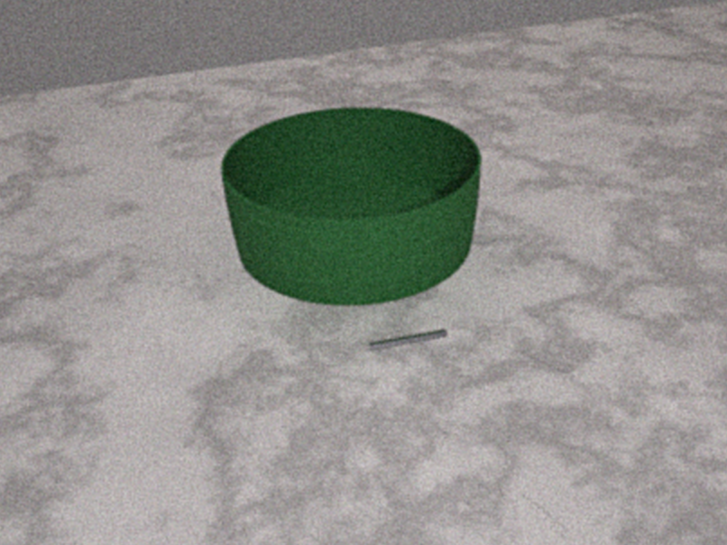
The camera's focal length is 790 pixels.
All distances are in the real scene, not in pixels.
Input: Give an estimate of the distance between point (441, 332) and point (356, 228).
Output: 0.052 m.
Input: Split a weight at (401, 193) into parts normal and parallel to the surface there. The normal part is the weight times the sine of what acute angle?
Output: 90°.
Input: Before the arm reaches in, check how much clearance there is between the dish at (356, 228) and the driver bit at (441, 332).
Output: 0.026 m.
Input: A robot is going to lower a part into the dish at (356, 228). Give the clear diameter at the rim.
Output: 0.111 m.
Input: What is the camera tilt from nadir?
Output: 56°.
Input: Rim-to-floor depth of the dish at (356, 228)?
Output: 0.038 m.
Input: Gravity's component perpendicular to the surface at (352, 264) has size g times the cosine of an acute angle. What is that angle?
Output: 86°.
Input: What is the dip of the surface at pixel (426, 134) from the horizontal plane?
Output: 88°.
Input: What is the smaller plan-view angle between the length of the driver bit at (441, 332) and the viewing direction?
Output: 77°.
